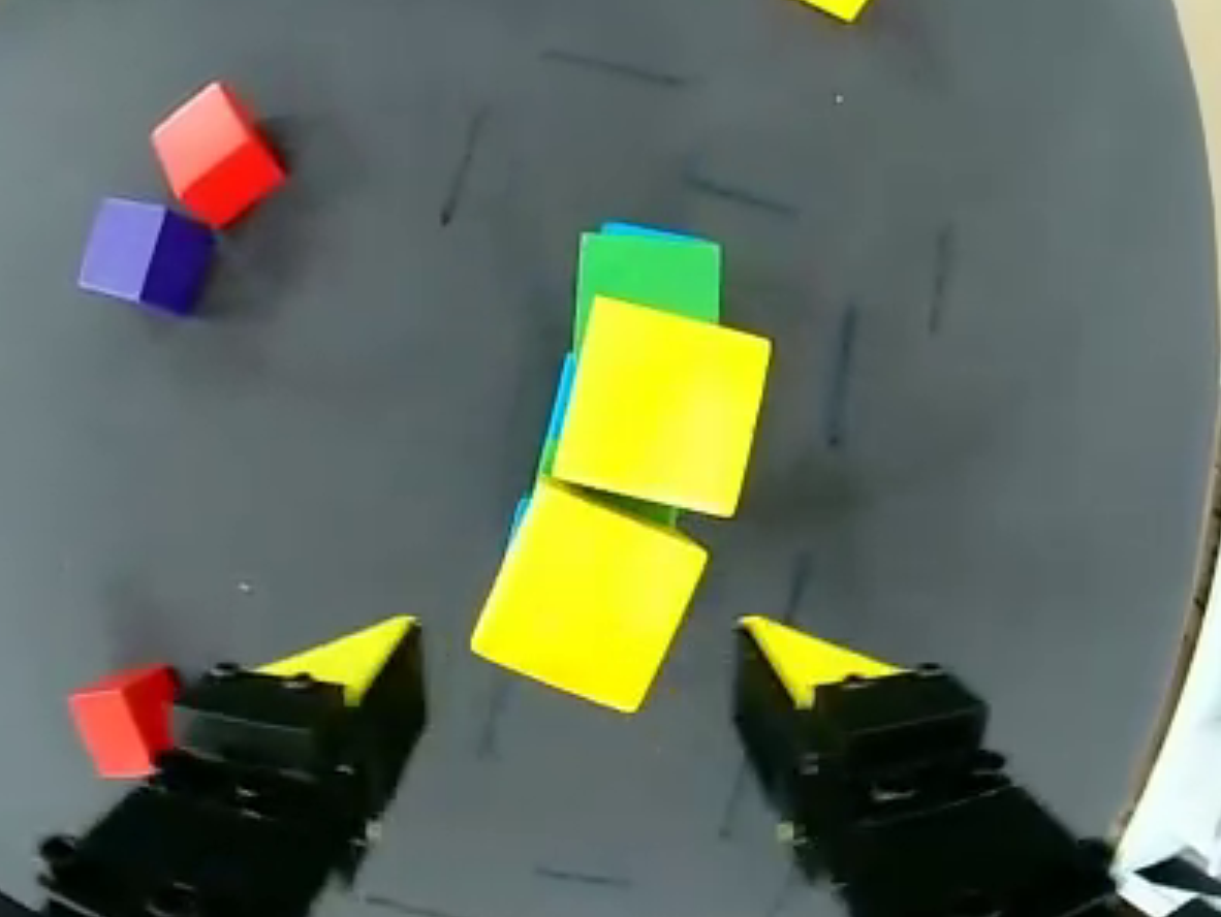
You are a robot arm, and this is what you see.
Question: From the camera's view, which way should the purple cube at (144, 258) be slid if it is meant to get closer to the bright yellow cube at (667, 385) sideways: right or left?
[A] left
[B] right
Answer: B

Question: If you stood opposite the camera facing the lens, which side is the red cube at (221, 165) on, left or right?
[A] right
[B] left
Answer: A

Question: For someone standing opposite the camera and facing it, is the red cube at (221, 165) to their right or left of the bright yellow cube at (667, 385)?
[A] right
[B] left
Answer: A

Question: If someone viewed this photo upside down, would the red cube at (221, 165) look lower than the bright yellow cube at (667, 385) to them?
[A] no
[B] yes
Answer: B

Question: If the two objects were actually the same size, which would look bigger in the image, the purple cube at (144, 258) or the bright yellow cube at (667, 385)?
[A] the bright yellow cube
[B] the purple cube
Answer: A

